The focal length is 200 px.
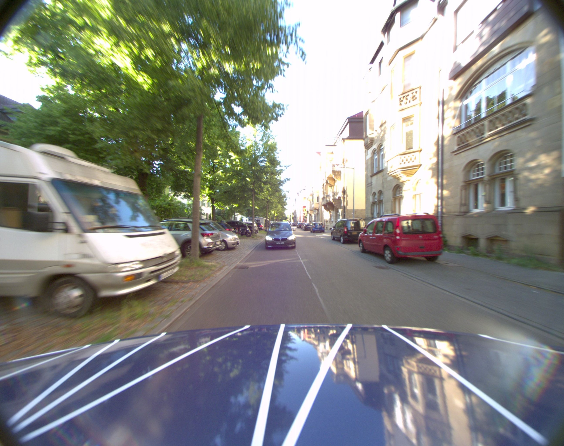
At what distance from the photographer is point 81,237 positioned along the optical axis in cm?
298

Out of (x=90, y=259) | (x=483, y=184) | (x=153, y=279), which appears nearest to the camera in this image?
(x=90, y=259)

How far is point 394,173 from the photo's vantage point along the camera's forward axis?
12.0m

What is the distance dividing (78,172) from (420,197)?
1426 centimetres

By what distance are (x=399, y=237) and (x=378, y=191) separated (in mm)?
9894

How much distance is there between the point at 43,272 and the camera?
2776 millimetres

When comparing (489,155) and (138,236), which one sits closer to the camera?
(138,236)

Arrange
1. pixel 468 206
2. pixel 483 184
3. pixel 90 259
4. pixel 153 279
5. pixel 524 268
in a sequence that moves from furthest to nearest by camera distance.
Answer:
pixel 468 206 > pixel 483 184 > pixel 524 268 > pixel 153 279 > pixel 90 259

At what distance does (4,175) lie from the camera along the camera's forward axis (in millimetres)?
2715

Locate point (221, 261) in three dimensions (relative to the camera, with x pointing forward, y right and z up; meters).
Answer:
(8.54, -2.64, -1.54)

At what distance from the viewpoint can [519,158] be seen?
21.2 ft

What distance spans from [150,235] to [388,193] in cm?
1449

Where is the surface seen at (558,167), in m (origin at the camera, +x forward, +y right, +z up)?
(5.52, 7.67, 1.61)

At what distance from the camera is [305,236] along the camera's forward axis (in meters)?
21.7

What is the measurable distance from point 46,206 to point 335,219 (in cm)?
2782

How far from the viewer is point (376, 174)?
15813 mm

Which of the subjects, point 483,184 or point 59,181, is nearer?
point 59,181

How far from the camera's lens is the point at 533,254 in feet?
19.7

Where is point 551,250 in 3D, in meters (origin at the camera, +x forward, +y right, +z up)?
(5.63, 7.62, -0.71)

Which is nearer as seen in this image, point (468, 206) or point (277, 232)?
point (468, 206)

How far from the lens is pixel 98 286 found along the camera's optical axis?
2.87 metres

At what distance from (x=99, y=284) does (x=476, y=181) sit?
39.9ft

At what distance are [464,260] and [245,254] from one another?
9.56m
